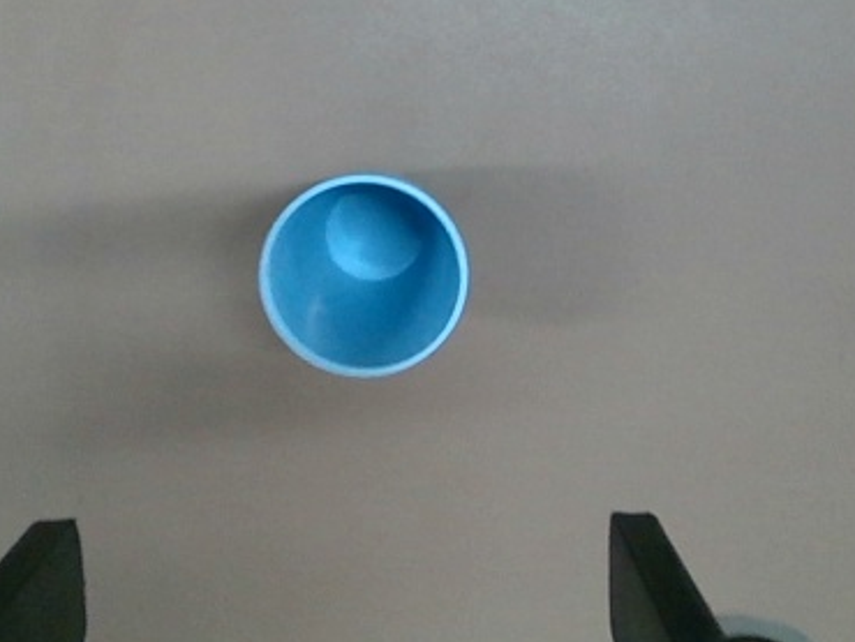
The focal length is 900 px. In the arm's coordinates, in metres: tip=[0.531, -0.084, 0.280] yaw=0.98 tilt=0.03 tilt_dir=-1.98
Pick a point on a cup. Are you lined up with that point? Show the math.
Cup: pixel (366, 273)
Spot straight below the gripper: (393, 257)
Gap right in the picture ≈ -0.014 m
Gap up in the picture ≈ -0.008 m
Picture right, in the arm's axes = (cos(yaw), sin(yaw)) = (cos(0.98), sin(0.98)) = (0.557, 0.830)
Picture up, in the arm's axes = (-sin(yaw), cos(yaw)) = (-0.830, 0.557)
Move = gap right * picture right + gap up * picture up = -0.014 * (0.557, 0.830) + (-0.008) * (-0.830, 0.557) = (-0.001, -0.016) m
Goal = tip + move = (0.531, -0.084) + (-0.001, -0.016) = (0.530, -0.100) m
Length of the move = sqrt((-0.001)^2 + (-0.016)^2) = 0.016 m
Lined up (within 0.02 m)? 0.016 < 0.02, so yes
